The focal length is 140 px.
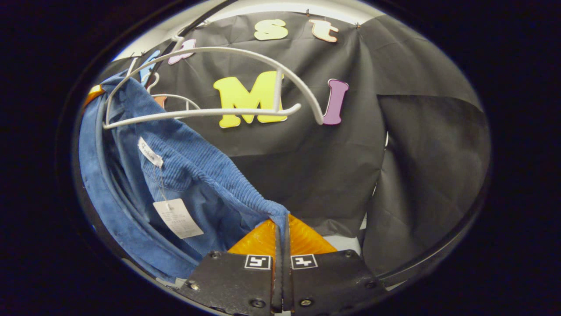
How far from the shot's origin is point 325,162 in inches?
30.73

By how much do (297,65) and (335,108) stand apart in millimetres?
322

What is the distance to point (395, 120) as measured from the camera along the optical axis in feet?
1.642

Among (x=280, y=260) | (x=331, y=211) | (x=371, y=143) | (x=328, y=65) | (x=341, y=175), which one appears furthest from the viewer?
(x=331, y=211)

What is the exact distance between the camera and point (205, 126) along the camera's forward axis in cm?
63.9

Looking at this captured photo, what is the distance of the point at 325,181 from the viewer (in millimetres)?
828

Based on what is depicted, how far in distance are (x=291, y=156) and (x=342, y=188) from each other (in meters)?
0.406

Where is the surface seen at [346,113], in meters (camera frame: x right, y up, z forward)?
(0.344, 0.295, 0.650)

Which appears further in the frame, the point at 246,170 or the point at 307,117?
the point at 246,170

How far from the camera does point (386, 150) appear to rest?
2.084ft

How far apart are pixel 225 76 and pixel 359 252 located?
1.609 metres

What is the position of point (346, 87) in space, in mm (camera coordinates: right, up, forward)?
(339, 442, 583)

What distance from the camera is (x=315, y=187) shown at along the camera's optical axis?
861mm

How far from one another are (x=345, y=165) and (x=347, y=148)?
0.368 feet

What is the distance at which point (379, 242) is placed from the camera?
0.541 meters

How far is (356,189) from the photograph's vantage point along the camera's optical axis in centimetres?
78.5

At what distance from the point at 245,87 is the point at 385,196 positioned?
99.5 centimetres

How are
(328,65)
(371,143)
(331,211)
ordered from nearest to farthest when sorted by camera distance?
(328,65) < (371,143) < (331,211)

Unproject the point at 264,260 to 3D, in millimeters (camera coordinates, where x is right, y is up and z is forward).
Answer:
(-10, -62, 59)

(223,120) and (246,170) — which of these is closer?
(223,120)

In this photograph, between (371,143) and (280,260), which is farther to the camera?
(371,143)

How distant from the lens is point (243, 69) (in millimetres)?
542

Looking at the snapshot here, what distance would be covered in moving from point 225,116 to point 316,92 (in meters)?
0.476
